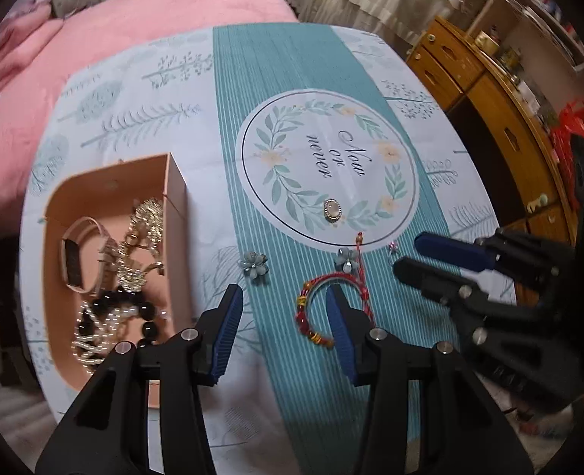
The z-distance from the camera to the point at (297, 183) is 8 in.
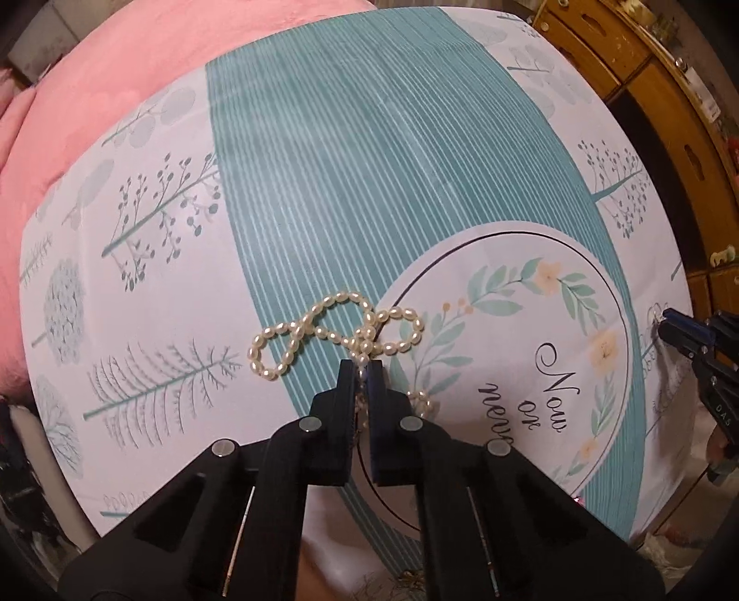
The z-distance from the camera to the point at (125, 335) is 5 in.
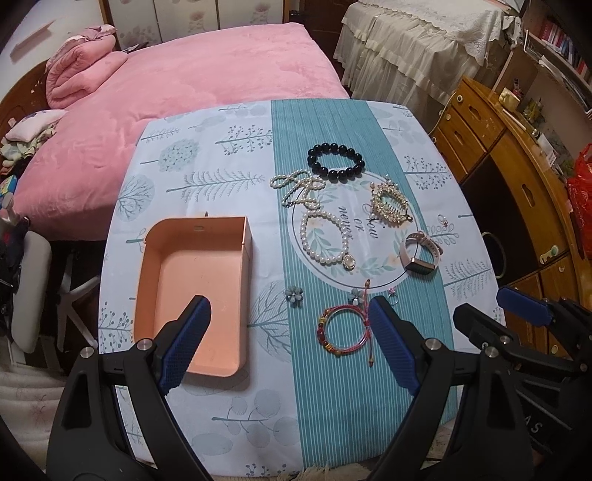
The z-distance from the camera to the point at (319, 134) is 16 in.
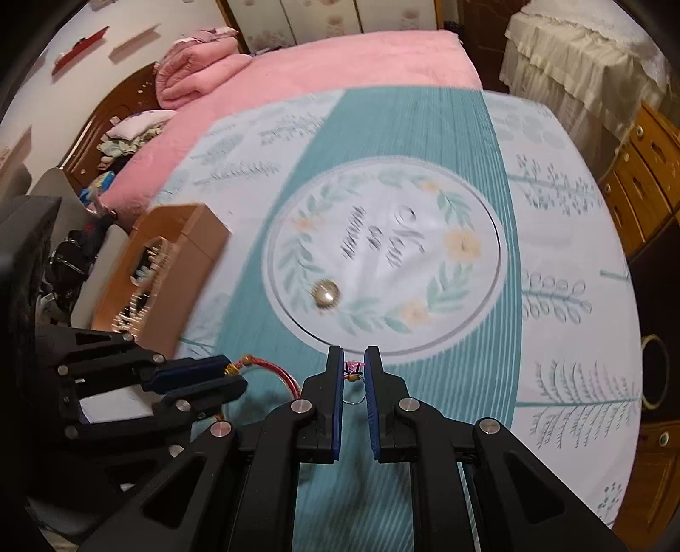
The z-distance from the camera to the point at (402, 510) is 5 in.
